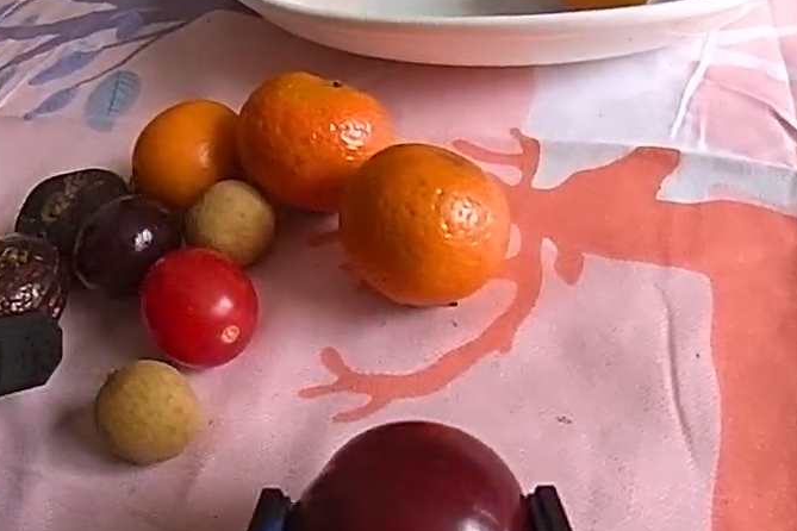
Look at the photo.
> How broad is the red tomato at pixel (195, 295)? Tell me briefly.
It measures about 1.1 inches.
